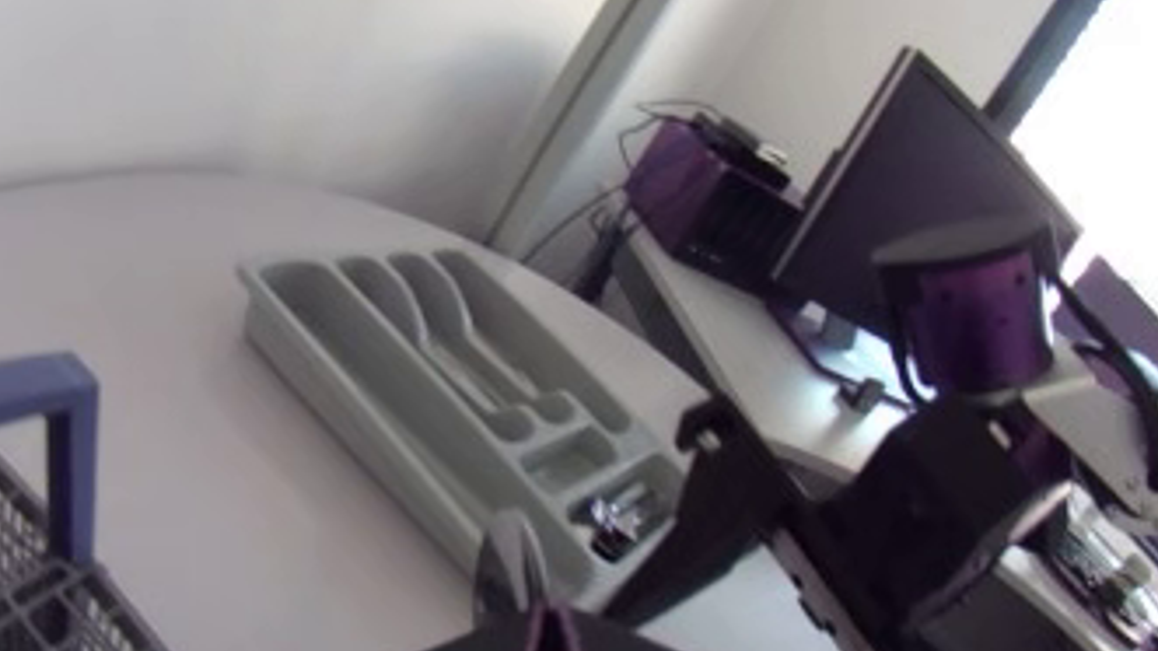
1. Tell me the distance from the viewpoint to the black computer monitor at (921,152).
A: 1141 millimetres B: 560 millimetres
A: 1141 millimetres
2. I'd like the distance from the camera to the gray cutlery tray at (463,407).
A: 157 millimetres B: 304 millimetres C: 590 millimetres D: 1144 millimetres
C: 590 millimetres
